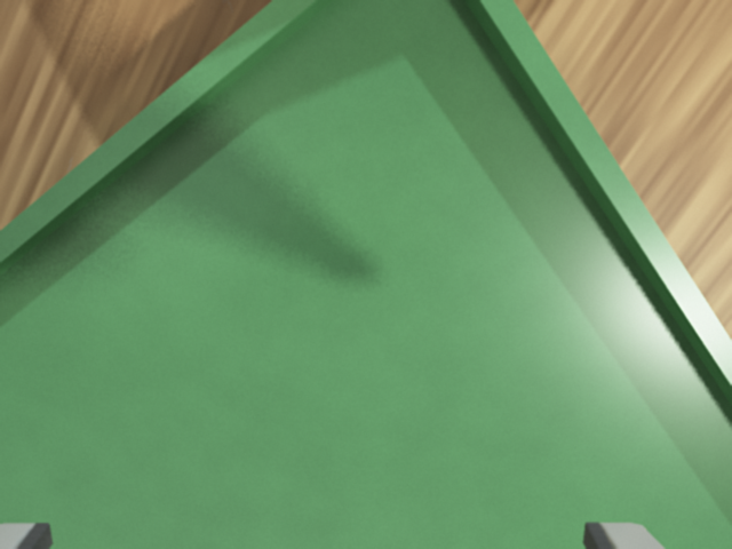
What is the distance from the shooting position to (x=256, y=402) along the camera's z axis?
17.0cm

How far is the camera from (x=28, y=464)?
177 mm

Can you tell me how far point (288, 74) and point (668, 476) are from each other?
0.472ft

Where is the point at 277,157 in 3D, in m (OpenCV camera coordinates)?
(-0.021, -0.028, 0.151)

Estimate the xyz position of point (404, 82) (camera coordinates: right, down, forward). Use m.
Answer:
(0.009, -0.044, 0.146)

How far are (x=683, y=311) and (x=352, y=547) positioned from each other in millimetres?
109

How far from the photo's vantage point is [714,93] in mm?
148

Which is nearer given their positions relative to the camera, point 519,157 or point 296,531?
point 519,157

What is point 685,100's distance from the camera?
0.486 feet

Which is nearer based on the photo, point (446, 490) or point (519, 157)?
point (519, 157)

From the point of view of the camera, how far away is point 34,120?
0.154 meters

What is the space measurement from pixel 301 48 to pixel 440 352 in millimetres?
81

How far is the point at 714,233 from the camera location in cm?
15.7

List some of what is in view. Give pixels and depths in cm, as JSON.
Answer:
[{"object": "tray", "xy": [358, 309], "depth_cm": 16.2}]

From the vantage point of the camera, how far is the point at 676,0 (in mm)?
142

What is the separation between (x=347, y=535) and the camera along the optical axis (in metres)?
0.181
